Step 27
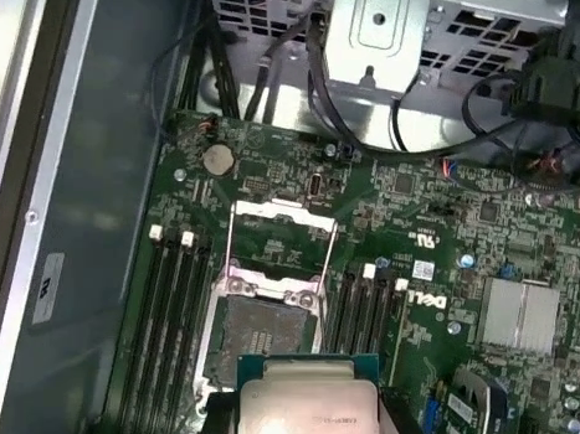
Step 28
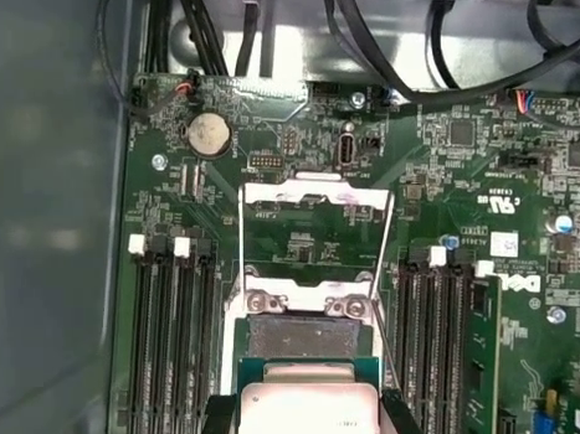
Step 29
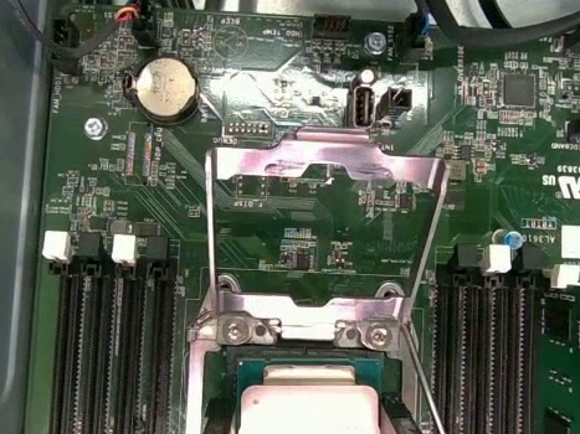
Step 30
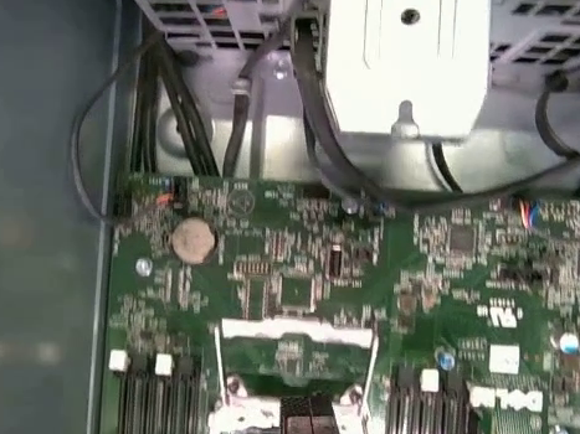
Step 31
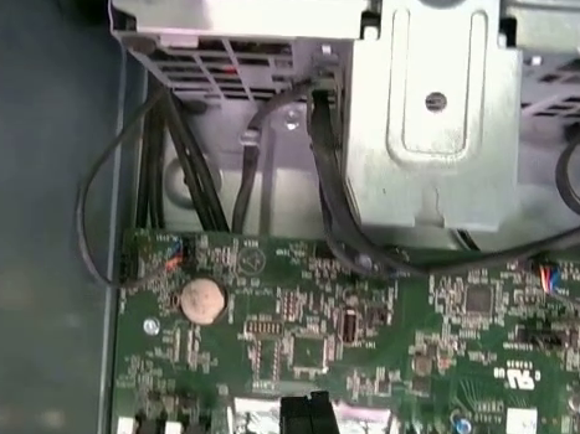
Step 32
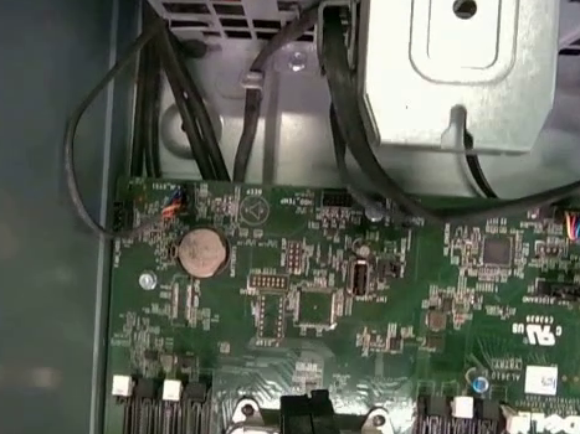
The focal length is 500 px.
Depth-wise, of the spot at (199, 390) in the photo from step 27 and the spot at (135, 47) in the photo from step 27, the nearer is the spot at (135, 47) in the photo from step 27.
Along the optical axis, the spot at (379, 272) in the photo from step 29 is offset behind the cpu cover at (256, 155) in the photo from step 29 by 0.044 meters.
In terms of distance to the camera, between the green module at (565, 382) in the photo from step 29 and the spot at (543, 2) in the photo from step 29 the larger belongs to the spot at (543, 2) in the photo from step 29.
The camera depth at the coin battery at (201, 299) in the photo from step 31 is 0.218 meters.
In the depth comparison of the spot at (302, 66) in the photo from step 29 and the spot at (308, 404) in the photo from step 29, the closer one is the spot at (308, 404) in the photo from step 29.
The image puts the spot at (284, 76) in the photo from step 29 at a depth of 0.170 meters.
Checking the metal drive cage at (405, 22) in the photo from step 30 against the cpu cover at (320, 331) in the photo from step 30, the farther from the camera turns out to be the cpu cover.
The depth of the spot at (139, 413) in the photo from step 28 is 0.229 meters.
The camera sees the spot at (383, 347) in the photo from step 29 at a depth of 0.160 meters.
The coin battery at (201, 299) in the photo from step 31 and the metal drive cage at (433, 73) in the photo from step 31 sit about 0.136 meters from each other.
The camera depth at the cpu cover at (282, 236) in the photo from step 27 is 0.323 meters.
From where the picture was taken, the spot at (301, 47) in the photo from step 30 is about 0.166 meters away.
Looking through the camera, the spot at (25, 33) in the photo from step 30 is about 0.154 meters away.
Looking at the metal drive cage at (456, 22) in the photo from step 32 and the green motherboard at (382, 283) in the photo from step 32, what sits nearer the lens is the metal drive cage.
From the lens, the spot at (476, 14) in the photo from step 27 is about 0.258 meters away.
